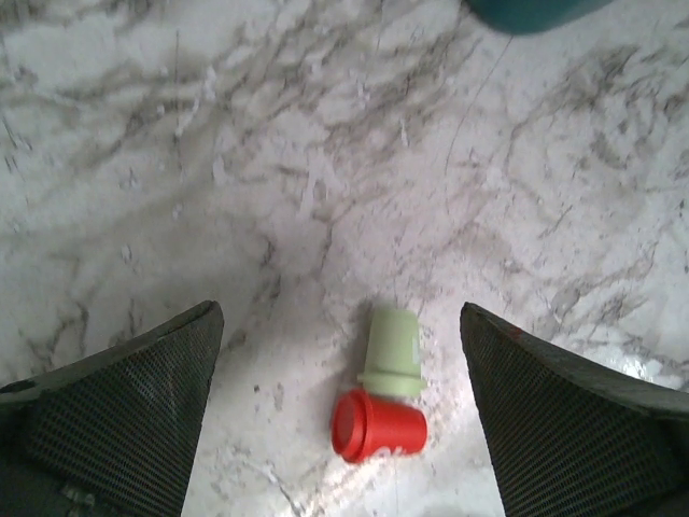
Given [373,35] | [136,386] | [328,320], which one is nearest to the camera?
[136,386]

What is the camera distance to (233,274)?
0.232 meters

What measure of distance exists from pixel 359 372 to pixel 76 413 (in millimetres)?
180

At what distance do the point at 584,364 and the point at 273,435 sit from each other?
0.575ft

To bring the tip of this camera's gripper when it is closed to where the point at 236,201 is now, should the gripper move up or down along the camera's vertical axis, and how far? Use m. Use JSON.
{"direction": "up", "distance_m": 0.051}

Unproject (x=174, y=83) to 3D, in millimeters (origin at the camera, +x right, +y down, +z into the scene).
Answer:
(-97, -102, 241)

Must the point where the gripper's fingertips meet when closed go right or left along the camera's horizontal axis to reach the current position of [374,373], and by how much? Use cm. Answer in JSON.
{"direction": "right", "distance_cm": 2.1}

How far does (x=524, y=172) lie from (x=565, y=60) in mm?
94

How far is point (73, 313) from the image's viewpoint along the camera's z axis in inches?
8.41

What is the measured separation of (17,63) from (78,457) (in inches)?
9.80

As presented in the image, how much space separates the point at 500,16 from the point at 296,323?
9.20 inches

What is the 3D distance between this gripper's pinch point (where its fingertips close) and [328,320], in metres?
0.090

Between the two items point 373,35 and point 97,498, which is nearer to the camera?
point 97,498

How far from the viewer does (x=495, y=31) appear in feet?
0.947

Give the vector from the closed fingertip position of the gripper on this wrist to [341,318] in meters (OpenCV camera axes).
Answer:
(0.005, 0.015, 0.090)

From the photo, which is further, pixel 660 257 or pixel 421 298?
pixel 660 257

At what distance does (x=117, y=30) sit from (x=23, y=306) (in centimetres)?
16.1

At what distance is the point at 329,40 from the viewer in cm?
26.4

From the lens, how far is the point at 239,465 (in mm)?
218

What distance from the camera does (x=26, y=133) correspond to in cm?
22.2

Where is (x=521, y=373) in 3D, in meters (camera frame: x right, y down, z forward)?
(0.042, 0.027, 0.100)

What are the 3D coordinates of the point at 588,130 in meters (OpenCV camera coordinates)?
(0.170, -0.090, 0.291)

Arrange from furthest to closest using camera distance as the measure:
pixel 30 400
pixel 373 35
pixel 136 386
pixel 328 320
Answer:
1. pixel 373 35
2. pixel 328 320
3. pixel 136 386
4. pixel 30 400

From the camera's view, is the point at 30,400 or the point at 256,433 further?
the point at 256,433

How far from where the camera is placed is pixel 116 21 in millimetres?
240

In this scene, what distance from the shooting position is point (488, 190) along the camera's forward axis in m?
0.269

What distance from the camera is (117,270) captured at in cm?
22.1
